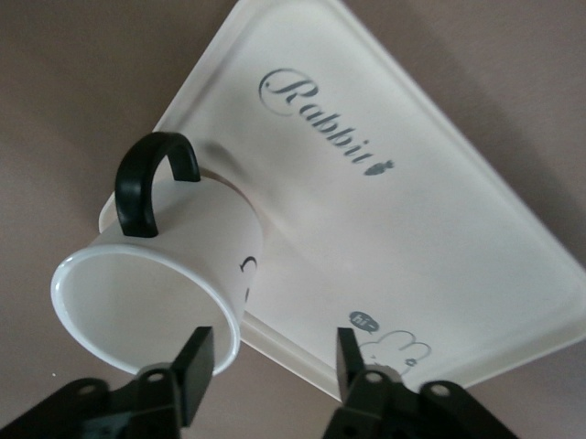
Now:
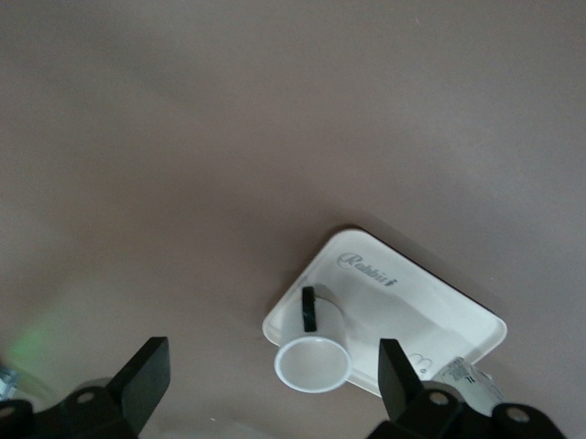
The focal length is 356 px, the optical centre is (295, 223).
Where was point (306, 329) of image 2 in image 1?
[129, 228]
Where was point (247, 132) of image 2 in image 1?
out of view
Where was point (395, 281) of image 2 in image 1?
[389, 166]
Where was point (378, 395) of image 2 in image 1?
[324, 389]
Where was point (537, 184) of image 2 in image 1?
out of view
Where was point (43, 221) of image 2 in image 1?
out of view
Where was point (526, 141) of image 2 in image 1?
out of view
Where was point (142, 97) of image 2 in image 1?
out of view
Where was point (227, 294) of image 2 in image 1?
[27, 144]
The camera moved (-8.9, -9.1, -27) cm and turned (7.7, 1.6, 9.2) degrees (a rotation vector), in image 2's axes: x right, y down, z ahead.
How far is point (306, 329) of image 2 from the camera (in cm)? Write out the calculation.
Match in image 1: (129, 228)
Lens distortion: small
Without the rotation = (129, 228) rotated by (-7.7, -1.6, -9.2) degrees = (121, 305)
Shift in x = 121 − 306 = -185 px
Pixels from centre = 121 − 295 = -174 px
Depth = (focal length × move right − pixels from centre × move ahead) / shift = (356 × (-8.9) − (-174) × (-27)) / (-185) = (-3168.4 − 4698) / (-185) = -7866.4 / (-185) = 42.5 cm
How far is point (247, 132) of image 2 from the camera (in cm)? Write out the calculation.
Match in image 1: out of view, so can't triangulate
Depth ≈ 40.1 cm
